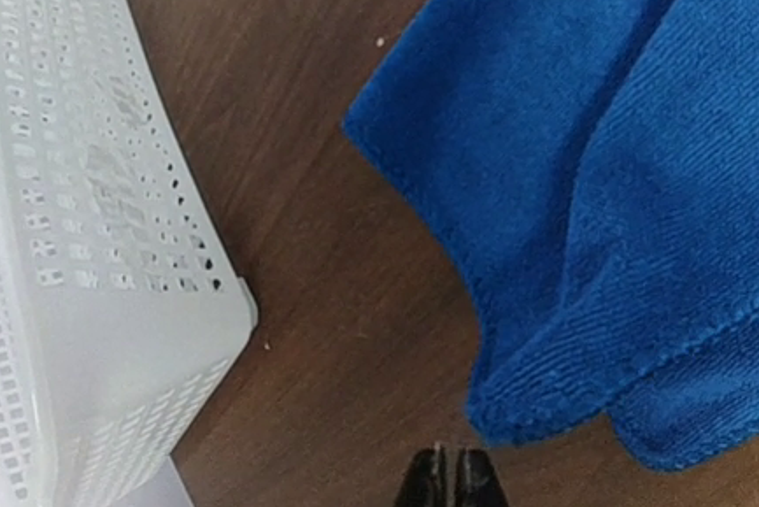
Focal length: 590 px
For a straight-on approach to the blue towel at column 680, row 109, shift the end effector 0.052 metres right and 0.047 metres up.
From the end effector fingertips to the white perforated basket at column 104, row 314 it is 0.122 metres.
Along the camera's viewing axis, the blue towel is 0.126 metres out.
